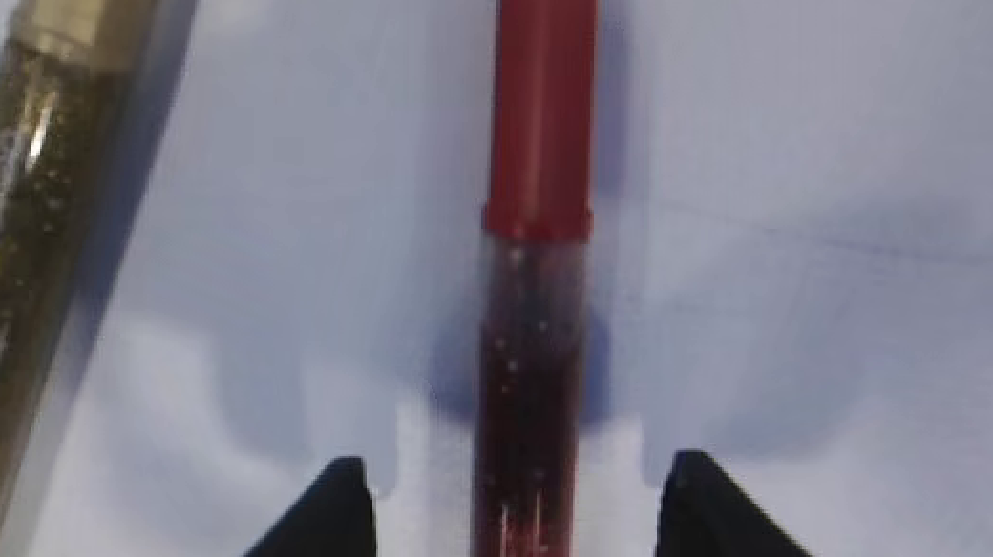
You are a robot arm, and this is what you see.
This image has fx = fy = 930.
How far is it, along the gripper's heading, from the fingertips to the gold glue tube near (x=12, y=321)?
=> 0.7 cm
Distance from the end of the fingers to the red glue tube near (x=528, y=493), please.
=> 0.3 cm
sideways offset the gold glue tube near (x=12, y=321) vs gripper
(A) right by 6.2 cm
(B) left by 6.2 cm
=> (B) left by 6.2 cm
